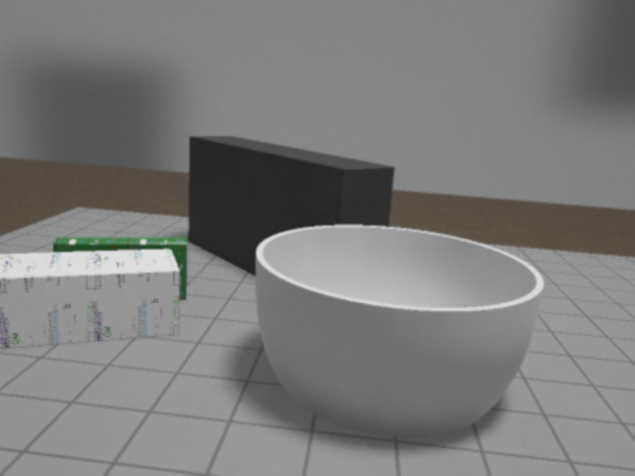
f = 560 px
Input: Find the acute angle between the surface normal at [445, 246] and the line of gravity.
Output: 89°
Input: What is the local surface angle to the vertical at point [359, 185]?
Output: 0°
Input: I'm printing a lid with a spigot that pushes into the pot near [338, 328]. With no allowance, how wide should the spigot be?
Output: 158 mm
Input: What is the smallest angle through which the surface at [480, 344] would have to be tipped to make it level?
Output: 88°
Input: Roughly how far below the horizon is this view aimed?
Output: 14°
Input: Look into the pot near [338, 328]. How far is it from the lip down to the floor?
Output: 74 mm
